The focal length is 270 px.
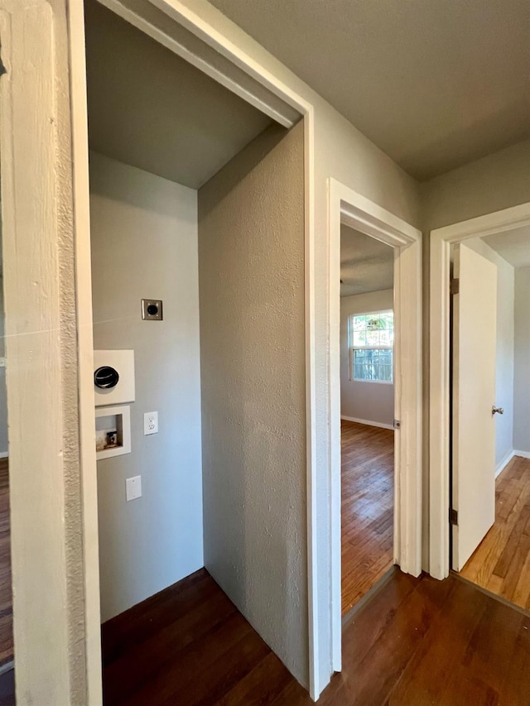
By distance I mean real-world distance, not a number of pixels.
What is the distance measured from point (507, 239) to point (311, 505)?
9.33 ft

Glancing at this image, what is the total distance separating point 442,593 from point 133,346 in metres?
2.19

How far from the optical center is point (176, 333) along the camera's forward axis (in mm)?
1608

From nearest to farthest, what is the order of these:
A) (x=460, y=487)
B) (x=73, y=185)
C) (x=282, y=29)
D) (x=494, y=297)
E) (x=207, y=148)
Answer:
(x=73, y=185)
(x=282, y=29)
(x=207, y=148)
(x=460, y=487)
(x=494, y=297)

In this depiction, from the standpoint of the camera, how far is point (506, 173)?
4.46 feet

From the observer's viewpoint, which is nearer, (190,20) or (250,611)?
(190,20)

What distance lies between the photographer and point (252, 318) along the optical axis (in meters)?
1.29

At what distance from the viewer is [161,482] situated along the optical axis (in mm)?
1551

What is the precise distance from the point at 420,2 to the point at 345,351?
4.96 metres

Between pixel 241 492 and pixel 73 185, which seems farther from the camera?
pixel 241 492

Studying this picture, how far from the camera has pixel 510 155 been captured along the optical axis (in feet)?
4.40

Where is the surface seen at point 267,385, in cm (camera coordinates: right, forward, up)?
(1, 122, -14)

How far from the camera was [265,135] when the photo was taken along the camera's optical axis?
119cm

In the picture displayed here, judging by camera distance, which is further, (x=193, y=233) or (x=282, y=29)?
(x=193, y=233)

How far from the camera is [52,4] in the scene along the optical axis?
1.71 feet

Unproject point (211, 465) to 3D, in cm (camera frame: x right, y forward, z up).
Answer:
(-31, 161, -66)

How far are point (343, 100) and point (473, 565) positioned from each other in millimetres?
2643

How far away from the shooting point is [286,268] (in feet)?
3.65

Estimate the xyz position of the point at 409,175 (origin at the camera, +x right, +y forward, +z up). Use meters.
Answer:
(0.83, 1.58, 1.02)

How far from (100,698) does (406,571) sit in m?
1.77

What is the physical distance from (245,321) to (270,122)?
2.76 feet

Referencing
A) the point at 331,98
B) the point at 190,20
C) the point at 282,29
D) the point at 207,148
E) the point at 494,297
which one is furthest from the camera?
the point at 494,297

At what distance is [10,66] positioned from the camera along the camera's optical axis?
486 mm
